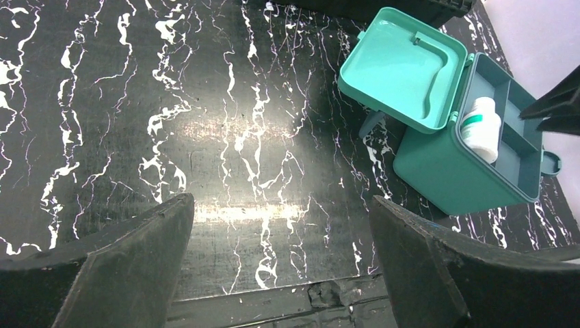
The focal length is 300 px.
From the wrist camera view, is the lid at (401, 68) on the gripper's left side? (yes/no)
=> No
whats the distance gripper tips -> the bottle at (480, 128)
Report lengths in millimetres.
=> 356 millimetres
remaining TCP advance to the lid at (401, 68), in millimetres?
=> 331 millimetres
